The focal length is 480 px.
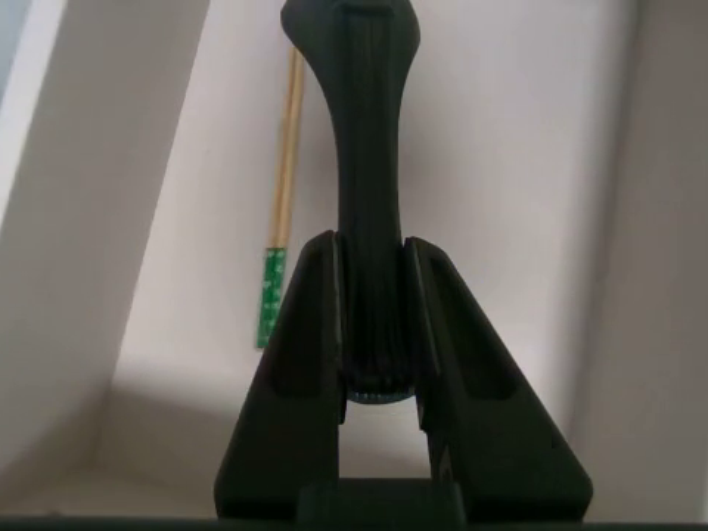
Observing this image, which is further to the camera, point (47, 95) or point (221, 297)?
point (221, 297)

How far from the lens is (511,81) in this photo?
354 mm

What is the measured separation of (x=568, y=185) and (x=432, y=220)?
99mm

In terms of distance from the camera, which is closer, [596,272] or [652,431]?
[652,431]

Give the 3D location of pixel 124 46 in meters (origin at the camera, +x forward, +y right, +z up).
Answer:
(0.273, -0.133, 0.127)

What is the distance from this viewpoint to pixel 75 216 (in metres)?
0.260

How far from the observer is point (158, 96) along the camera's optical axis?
31.8 cm

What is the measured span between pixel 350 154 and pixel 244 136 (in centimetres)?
23.9

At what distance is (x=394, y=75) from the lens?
0.145 m

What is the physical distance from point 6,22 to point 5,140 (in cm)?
23.5

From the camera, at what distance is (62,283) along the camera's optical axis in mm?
261

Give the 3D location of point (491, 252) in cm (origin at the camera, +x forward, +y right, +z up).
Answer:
(34.0, 9.6, 0.9)

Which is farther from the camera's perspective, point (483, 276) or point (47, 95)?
point (483, 276)

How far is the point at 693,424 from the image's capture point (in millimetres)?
224

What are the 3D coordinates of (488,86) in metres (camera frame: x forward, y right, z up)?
(0.355, 0.098, 0.131)

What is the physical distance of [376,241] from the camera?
0.423ft

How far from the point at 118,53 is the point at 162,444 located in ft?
0.836

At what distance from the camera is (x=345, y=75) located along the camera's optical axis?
14.4 centimetres

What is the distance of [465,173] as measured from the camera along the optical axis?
34.8cm

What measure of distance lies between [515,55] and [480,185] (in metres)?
0.102

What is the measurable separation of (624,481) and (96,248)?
330 mm
